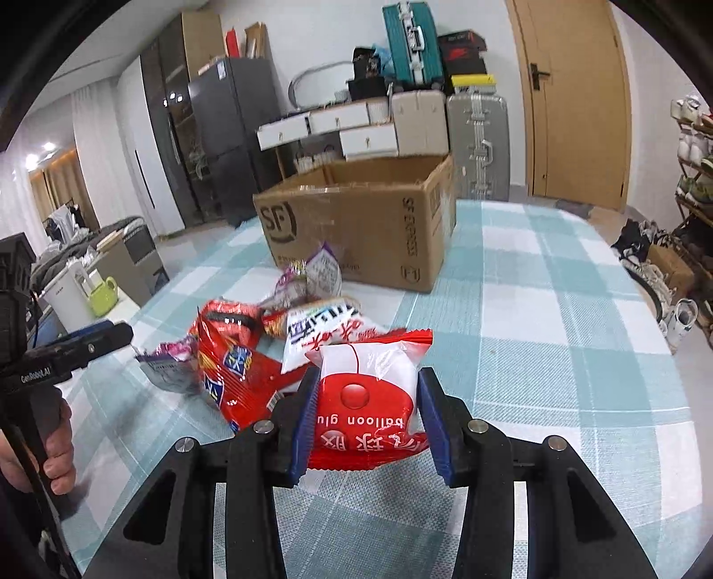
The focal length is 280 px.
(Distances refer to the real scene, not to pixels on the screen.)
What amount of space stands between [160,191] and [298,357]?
132.83 inches

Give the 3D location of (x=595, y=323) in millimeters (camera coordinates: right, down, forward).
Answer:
(201, 13, 181)

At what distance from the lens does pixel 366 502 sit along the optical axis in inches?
4.72

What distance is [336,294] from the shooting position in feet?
0.779

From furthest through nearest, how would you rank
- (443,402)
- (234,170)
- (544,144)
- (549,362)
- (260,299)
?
(234,170)
(544,144)
(260,299)
(549,362)
(443,402)

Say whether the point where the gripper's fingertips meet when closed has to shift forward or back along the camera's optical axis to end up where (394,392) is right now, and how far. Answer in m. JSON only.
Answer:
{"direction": "back", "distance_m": 0.026}

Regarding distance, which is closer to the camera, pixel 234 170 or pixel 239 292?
pixel 239 292

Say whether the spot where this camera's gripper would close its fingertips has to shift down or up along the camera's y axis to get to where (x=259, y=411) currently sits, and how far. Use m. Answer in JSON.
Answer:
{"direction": "down", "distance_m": 0.023}

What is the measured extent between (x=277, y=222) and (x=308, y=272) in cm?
10.8

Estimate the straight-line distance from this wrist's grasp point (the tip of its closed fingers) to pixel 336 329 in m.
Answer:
0.044

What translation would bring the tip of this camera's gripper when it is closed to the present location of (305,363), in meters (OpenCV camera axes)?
(-0.037, -0.006, 0.019)

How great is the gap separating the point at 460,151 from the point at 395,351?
1555 mm

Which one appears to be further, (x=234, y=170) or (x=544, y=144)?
(x=234, y=170)

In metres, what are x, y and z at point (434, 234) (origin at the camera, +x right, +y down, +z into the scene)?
(0.055, -0.062, 0.222)

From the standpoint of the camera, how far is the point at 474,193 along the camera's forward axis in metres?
1.407

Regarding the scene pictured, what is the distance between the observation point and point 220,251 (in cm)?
45.1

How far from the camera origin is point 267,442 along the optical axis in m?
0.068

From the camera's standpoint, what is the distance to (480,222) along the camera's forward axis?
359mm

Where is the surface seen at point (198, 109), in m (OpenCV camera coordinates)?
(-1.386, -1.611, 1.448)

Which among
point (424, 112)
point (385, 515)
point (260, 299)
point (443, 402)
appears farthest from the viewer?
point (424, 112)

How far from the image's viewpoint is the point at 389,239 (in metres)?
0.227

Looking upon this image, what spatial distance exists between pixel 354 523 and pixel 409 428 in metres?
0.072

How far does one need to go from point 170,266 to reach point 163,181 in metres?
1.197

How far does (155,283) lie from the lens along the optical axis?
149.6cm

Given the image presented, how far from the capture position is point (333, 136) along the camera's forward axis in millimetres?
1633

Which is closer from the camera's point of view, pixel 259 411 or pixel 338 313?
pixel 259 411

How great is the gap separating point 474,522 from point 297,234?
282 mm
